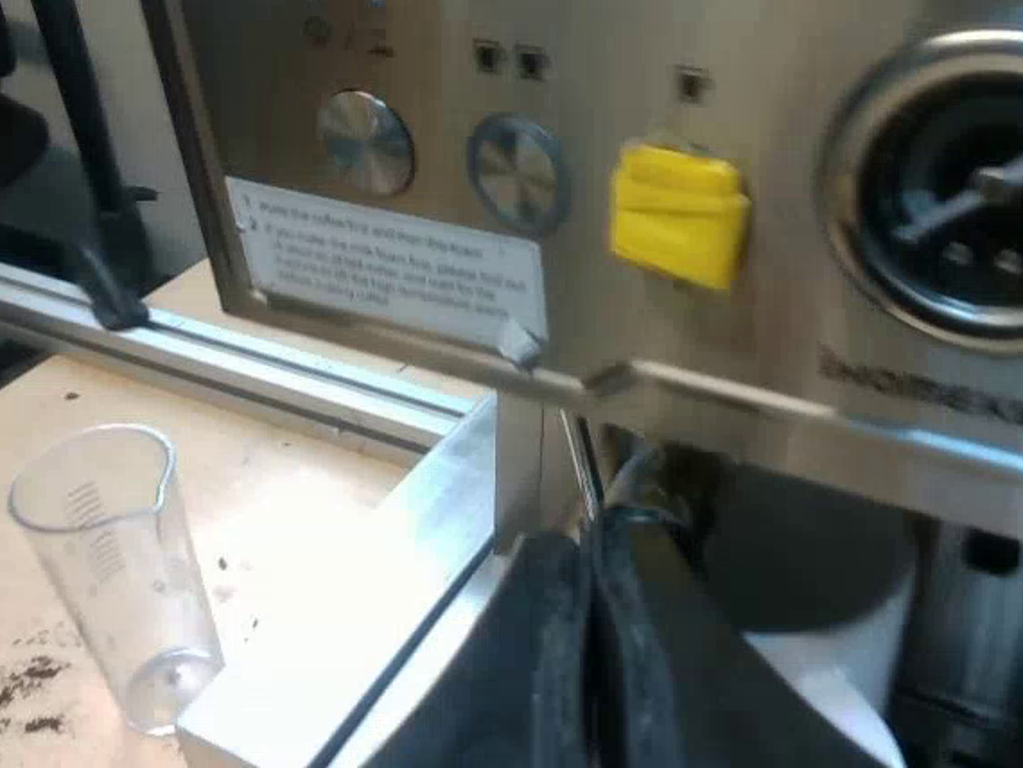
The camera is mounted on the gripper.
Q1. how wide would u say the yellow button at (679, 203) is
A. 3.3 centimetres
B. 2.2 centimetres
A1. B. 2.2 centimetres

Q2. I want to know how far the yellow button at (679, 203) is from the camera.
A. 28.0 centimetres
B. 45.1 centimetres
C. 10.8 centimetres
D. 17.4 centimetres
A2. D. 17.4 centimetres

